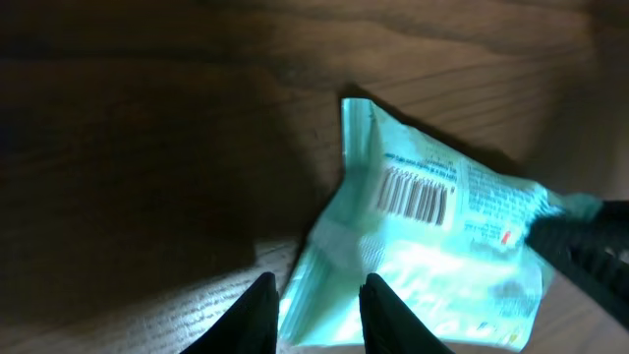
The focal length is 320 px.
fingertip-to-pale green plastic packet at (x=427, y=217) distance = 4.9 centimetres.
